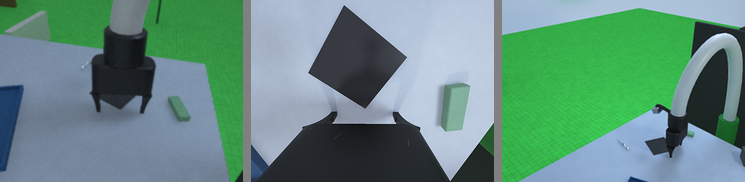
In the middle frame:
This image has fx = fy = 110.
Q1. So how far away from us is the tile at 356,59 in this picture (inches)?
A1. I'd estimate 5.5 in.

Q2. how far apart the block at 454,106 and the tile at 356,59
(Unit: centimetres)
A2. I'd say 14.3 cm.

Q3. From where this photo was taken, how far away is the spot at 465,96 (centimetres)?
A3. Roughly 14.4 cm.

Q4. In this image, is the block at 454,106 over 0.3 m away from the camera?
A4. no

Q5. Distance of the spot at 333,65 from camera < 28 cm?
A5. yes

